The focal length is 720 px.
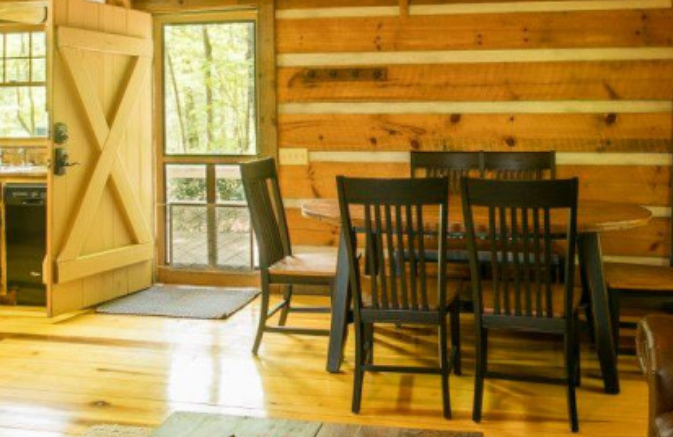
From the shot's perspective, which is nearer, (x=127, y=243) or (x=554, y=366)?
(x=554, y=366)

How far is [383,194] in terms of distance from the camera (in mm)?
2989

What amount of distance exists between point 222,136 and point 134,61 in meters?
0.83

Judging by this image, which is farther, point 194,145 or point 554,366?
point 194,145

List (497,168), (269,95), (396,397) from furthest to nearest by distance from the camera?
(269,95) > (497,168) > (396,397)

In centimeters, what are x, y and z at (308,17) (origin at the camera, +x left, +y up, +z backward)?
(19, 145, -527)

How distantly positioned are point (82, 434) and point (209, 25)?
3.55 m

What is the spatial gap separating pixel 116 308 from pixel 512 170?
2.82 metres

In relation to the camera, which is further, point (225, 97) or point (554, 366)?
point (225, 97)

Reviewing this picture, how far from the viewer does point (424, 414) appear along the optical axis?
10.2 ft

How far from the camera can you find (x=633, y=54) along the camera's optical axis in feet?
15.5

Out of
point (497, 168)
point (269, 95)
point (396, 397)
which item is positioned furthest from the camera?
point (269, 95)

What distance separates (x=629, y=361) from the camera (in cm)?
383

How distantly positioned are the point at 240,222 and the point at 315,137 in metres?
0.96

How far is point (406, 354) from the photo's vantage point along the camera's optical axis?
396cm

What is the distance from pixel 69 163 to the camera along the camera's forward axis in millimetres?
4899

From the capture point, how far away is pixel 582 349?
13.4 ft

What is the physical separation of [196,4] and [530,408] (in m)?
3.88

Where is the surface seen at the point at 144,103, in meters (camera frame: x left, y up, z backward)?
(1.46, 0.88, -5.63)

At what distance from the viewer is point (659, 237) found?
4.75 m

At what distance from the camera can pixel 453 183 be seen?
4462 mm

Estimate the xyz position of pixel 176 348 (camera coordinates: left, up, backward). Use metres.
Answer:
(0.90, -0.74, -4.14)

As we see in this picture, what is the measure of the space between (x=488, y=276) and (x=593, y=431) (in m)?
1.32
